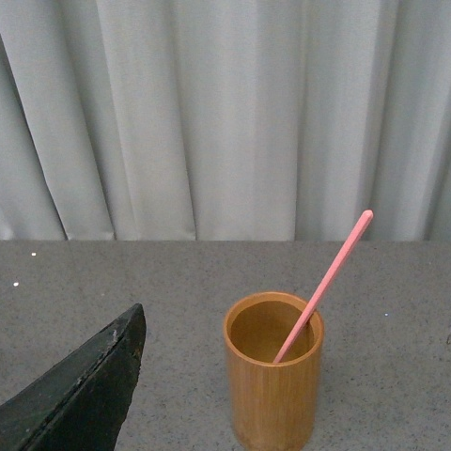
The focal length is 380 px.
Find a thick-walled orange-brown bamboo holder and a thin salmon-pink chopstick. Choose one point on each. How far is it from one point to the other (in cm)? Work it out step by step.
Thick-walled orange-brown bamboo holder: pixel (273, 395), depth ≈ 28.3 cm
Thin salmon-pink chopstick: pixel (365, 218), depth ≈ 28.6 cm
Gap in the image plane ≈ 15.1 cm
Depth gap = 28.6 − 28.3 = 0.3 cm
Distance = √(gap in the image plane² + depth gap²) = √(15.1² + 0.3²) = 15.1 cm
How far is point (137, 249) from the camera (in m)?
0.61
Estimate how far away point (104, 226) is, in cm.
62.9
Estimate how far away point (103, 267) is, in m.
0.57
